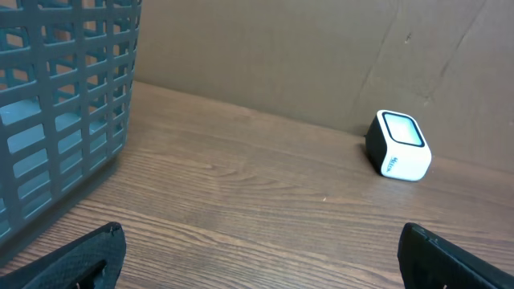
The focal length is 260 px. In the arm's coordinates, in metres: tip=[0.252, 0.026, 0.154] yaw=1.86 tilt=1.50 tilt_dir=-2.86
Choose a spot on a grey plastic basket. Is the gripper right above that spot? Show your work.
Grey plastic basket: pixel (70, 39)
Going straight down, the gripper lands: below the picture
Gap right in the picture ≈ -0.148 m
Gap up in the picture ≈ 0.141 m
Picture right, in the arm's axes = (cos(yaw), sin(yaw)) = (cos(1.86), sin(1.86)) = (-0.285, 0.958)
Picture up, in the arm's axes = (-sin(yaw), cos(yaw)) = (-0.958, -0.285)
Move = gap right × picture right + gap up × picture up = -0.148 × (-0.285, 0.958) + 0.141 × (-0.958, -0.285) = (-0.093, -0.182) m
Goal = tip + move = (0.252, 0.026) + (-0.093, -0.182) = (0.159, -0.156) m
Distance to move = √((-0.093)² + (-0.182)²) = 0.204 m
Lined up (within 0.02 m)? 0.204 ≥ 0.02, so no
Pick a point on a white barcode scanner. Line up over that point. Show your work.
White barcode scanner: pixel (397, 147)
Going straight down, the gripper lands: below the picture
Gap right in the picture ≈ 0.274 m
Gap up in the picture ≈ 0.331 m
Picture right, in the arm's axes = (cos(yaw), sin(yaw)) = (cos(1.86), sin(1.86)) = (-0.285, 0.958)
Picture up, in the arm's axes = (-sin(yaw), cos(yaw)) = (-0.958, -0.285)
Move = gap right × picture right + gap up × picture up = 0.274 × (-0.285, 0.958) + 0.331 × (-0.958, -0.285) = (-0.395, 0.168) m
Goal = tip + move = (0.252, 0.026) + (-0.395, 0.168) = (-0.143, 0.194) m
Distance to move = √((-0.395)² + 0.168²) = 0.429 m
Already lined up (within 0.02 m)? 0.429 ≥ 0.02, so no
